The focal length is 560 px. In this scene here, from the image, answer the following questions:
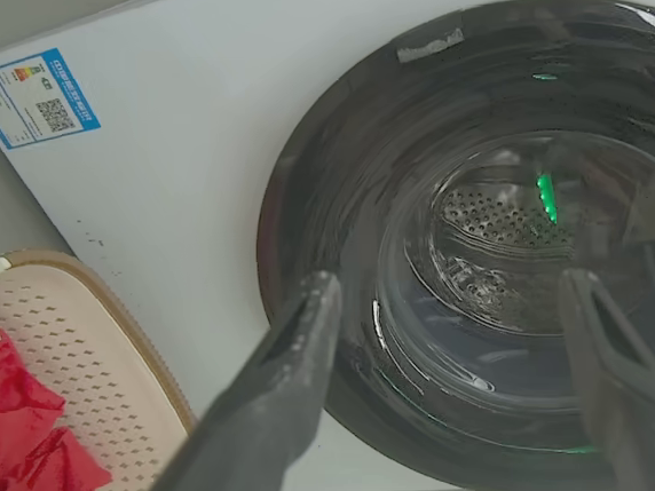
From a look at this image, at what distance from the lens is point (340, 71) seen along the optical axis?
0.433 meters

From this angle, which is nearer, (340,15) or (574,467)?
(340,15)

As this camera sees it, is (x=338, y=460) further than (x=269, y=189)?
Yes

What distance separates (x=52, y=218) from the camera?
2.053 feet

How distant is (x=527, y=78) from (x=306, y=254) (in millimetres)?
236

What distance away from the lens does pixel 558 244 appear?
487 mm

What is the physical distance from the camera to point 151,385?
549mm

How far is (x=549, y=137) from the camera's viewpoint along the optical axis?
0.414 m

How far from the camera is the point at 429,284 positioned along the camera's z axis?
0.545 meters

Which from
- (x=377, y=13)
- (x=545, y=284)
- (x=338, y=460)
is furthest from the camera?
(x=338, y=460)

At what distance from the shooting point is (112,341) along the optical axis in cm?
53.0

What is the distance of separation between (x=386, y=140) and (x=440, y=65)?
73 millimetres

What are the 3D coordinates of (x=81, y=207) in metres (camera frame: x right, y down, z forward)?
(-0.229, -0.036, 0.602)

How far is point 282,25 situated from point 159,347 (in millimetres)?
406

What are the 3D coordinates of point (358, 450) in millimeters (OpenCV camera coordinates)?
(39, 252, 696)

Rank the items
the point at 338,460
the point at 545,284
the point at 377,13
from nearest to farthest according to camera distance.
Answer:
the point at 377,13, the point at 545,284, the point at 338,460

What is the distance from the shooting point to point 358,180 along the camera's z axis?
0.456 metres

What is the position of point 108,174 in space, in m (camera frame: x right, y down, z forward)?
(-0.194, -0.065, 0.567)

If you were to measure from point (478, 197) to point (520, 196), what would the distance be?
0.037 m

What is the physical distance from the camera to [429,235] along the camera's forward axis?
51.3 cm

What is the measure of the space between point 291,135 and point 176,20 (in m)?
0.123

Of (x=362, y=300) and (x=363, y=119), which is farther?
(x=362, y=300)

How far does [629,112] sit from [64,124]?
1.553 ft
